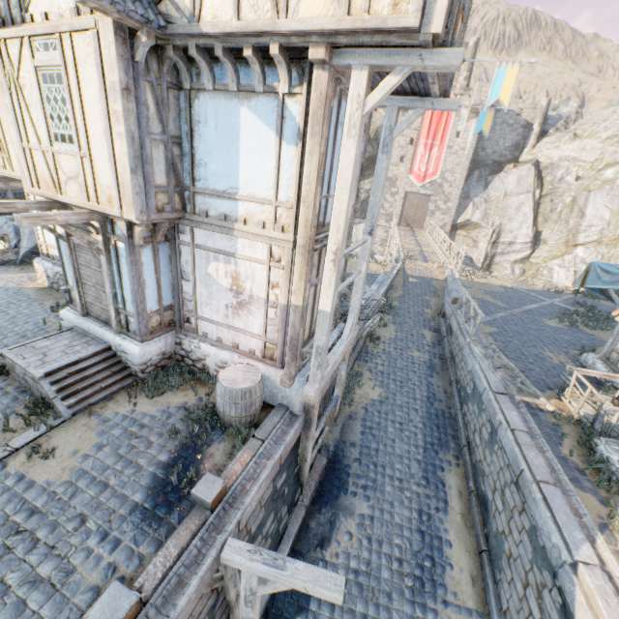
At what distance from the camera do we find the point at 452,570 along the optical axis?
7387mm

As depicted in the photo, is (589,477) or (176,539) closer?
(176,539)

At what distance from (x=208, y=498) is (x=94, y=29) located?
758cm

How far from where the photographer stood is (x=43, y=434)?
602 centimetres

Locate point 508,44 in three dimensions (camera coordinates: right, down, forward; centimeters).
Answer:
(4929, -6560, 7675)

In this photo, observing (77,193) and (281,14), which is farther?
(77,193)

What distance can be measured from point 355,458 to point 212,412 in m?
4.97

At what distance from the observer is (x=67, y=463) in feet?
18.2

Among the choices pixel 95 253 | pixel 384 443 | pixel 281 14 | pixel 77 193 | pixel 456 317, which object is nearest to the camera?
pixel 281 14

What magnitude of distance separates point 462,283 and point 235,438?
16.9m

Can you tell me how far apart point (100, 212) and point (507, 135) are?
138 feet

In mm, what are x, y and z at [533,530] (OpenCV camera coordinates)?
(4391, 4335, 6070)

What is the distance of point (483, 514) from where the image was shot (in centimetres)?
807

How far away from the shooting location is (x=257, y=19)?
14.5 ft

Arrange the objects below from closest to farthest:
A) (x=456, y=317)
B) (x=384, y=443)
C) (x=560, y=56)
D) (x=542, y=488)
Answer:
(x=542, y=488) < (x=384, y=443) < (x=456, y=317) < (x=560, y=56)

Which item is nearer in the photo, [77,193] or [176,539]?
[176,539]

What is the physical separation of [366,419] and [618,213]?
104ft

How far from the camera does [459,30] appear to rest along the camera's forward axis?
557 cm

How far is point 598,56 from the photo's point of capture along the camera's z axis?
248 feet

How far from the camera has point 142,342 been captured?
24.6ft

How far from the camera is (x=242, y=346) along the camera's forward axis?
7523 millimetres

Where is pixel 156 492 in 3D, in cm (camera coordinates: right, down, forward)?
(-261, 312, 527)

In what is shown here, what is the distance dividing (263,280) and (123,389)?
14.4 feet
